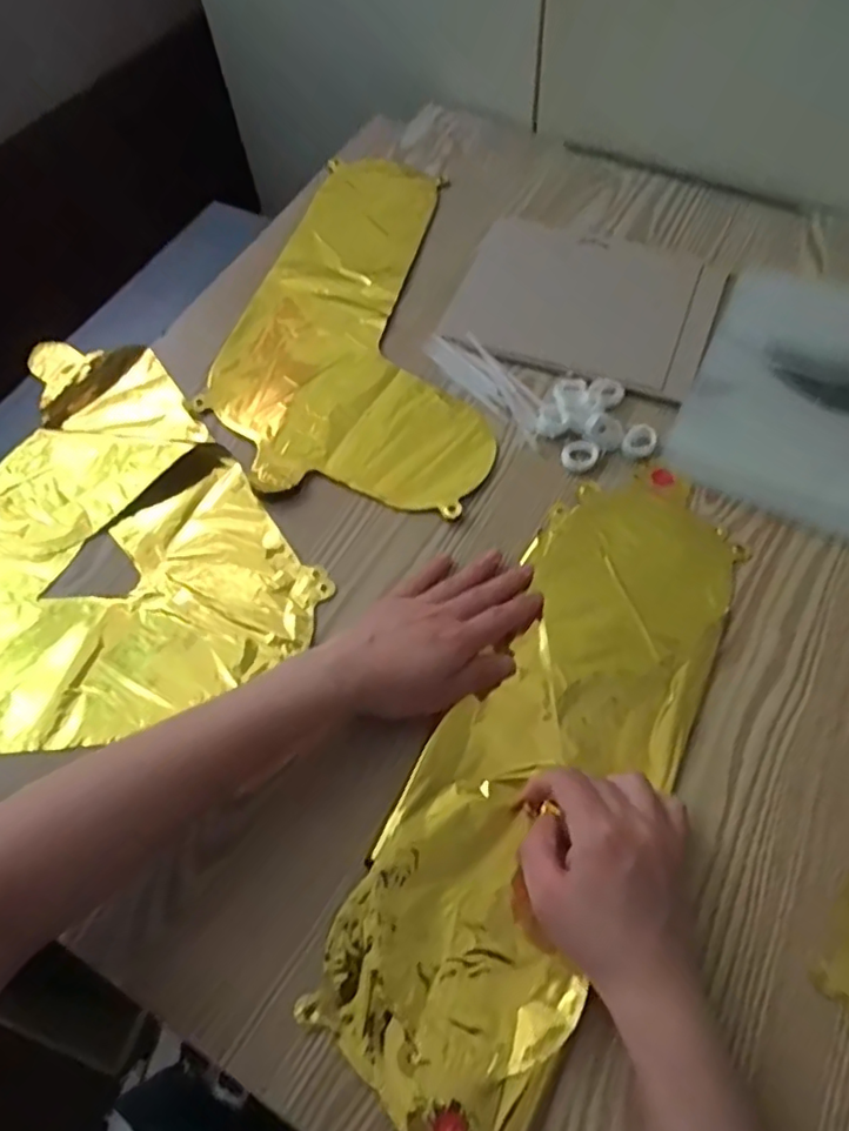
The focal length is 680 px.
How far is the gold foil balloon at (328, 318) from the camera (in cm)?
59.0
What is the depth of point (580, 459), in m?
0.501
